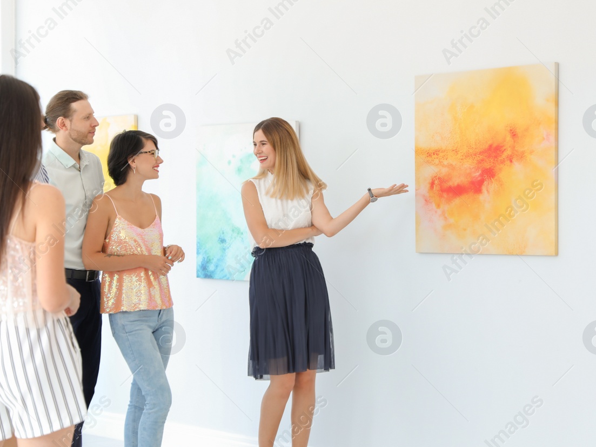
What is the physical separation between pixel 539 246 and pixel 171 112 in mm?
2392

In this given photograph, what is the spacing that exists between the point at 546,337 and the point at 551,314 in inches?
4.2

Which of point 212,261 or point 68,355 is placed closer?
point 68,355

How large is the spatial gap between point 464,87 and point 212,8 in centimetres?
170

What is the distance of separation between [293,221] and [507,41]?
4.22ft

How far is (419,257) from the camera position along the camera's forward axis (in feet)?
11.9

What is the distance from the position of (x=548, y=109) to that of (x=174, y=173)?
2.29 meters

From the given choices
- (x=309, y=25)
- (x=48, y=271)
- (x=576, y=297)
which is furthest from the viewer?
(x=309, y=25)

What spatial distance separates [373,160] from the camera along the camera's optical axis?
3.77m

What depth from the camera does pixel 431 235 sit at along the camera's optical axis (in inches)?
140

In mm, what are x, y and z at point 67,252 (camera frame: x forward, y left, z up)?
(3373, 1073, -136)

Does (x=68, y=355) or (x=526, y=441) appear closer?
(x=68, y=355)

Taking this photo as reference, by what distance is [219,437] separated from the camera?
169 inches

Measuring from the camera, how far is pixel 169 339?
339 cm

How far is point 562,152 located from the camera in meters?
3.25

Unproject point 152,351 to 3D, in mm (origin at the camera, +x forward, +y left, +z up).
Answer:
(3253, 652, -574)

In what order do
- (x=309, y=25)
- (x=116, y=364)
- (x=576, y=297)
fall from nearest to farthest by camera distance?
(x=576, y=297)
(x=309, y=25)
(x=116, y=364)

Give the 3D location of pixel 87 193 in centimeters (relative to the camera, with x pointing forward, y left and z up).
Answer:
(346, 100, 14)

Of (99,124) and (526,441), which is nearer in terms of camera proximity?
(526,441)

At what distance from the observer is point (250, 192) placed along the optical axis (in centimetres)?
355

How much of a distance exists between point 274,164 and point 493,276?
1.16 metres

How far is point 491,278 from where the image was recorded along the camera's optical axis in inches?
135

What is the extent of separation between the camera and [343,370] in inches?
153
